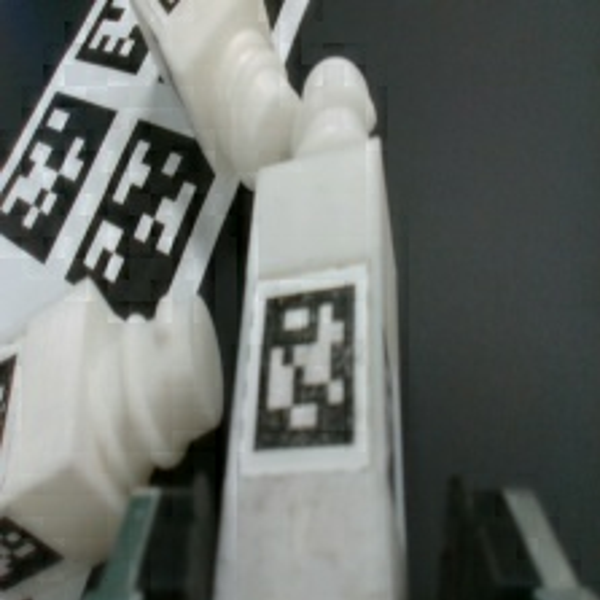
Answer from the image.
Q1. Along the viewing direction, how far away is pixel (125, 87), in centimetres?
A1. 19.2 centimetres

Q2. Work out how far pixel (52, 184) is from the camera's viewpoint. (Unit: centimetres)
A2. 18.5 centimetres

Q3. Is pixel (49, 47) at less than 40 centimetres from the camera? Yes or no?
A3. yes

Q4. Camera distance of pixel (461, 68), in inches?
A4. 5.3 inches

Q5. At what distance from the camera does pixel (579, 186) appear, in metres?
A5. 0.110 metres

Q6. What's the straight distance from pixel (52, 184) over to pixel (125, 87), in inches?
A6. 1.5 inches

